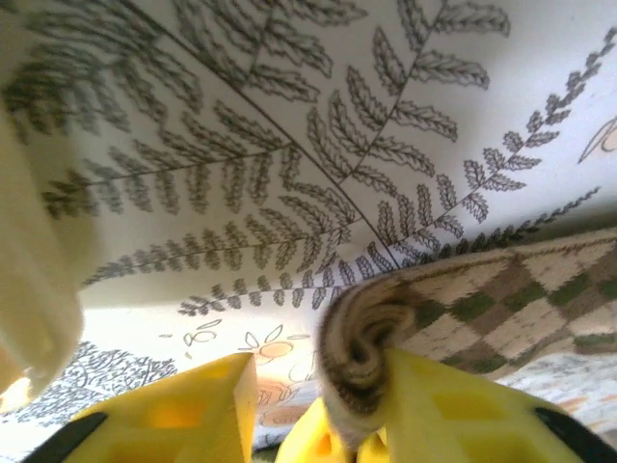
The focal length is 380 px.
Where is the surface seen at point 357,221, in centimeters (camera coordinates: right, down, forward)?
(0.9, -0.2, 7.7)

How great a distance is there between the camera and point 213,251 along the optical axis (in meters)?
0.08

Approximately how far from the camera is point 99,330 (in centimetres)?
8.9

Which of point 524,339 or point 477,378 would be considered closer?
point 477,378

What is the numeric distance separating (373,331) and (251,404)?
3.4 cm

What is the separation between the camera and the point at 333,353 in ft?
0.29

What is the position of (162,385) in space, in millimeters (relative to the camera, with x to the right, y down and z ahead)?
(-29, 30, 73)

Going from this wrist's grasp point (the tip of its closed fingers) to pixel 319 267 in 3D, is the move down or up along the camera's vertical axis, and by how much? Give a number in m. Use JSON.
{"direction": "up", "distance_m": 0.026}

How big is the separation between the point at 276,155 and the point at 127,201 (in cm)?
2.6

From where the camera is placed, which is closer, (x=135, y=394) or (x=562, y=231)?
(x=135, y=394)

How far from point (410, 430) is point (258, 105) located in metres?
0.06

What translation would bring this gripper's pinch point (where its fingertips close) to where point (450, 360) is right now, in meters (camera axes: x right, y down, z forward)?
(0.041, 0.005, 0.022)

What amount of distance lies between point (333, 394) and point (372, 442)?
0.03 m

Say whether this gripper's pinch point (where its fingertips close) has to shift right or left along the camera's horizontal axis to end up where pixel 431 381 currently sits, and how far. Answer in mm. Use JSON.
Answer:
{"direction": "right", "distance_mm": 22}

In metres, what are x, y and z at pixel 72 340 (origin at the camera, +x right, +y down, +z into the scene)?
(-0.045, 0.020, 0.069)

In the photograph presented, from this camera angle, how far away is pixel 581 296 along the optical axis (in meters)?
0.10

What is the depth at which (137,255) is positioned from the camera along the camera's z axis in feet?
0.24

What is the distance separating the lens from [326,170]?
2.57 inches

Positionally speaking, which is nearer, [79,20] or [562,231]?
[79,20]

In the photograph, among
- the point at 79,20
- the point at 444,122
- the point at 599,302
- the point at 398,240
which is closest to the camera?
the point at 79,20

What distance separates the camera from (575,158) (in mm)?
76

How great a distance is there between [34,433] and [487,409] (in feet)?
0.49

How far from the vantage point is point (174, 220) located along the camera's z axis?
67 mm

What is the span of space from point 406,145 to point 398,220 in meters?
0.02

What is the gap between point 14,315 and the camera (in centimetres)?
5.1

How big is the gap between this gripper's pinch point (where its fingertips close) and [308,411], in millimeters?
51

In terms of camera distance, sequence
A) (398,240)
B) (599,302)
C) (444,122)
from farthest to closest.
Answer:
(599,302) → (398,240) → (444,122)
